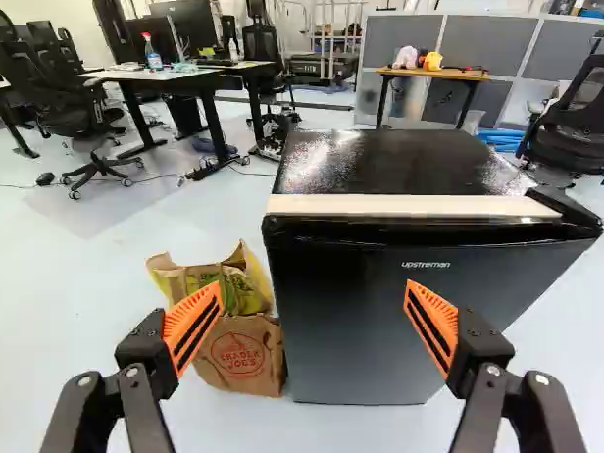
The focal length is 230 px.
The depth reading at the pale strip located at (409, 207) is 0.33 m.
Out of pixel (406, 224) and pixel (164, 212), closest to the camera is pixel (406, 224).
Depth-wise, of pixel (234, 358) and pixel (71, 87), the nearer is pixel (234, 358).
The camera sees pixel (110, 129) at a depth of 1.85 m.
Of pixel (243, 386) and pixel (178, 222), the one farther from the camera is pixel (178, 222).
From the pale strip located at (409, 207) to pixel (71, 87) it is 2.41 m.
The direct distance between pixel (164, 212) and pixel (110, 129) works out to 0.77 m.
